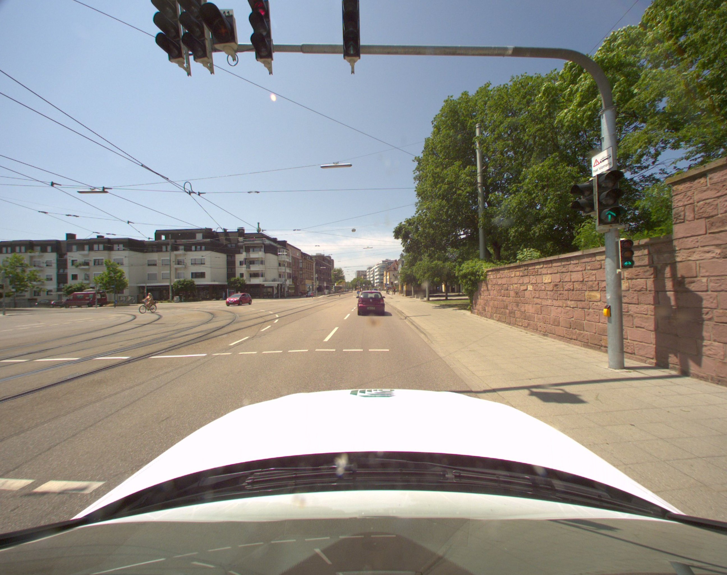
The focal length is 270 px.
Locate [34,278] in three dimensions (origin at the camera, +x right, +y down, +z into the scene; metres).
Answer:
(-56.46, -1.24, 45.93)

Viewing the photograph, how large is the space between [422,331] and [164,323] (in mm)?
14651

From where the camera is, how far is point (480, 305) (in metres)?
11.9

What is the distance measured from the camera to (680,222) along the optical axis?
4047mm

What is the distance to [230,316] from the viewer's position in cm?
1910

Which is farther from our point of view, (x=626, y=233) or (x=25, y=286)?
(x=25, y=286)

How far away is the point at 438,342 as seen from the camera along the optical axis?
755 centimetres

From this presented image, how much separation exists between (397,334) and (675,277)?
6488 millimetres

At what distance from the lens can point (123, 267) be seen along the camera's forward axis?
52.2m

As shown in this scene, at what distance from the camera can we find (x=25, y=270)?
4574 cm

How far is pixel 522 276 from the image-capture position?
27.8ft

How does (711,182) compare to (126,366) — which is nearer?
(711,182)

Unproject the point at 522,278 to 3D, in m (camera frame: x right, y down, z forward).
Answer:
(4.78, -0.21, 8.45)

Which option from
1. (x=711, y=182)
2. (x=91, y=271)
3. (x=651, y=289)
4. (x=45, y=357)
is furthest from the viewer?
(x=91, y=271)

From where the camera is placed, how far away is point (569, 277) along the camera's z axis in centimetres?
645

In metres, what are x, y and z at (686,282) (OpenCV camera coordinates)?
(4.67, -0.05, 4.00)

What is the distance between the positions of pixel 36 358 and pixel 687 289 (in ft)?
46.3

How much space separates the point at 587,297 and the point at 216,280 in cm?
6343

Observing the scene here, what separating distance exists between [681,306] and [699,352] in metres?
0.66

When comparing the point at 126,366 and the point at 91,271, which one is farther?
the point at 91,271

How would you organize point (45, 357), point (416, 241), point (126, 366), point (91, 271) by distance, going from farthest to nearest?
point (91, 271) > point (416, 241) > point (45, 357) > point (126, 366)

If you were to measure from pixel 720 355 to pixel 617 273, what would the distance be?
193 centimetres

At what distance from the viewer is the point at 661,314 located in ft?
14.5
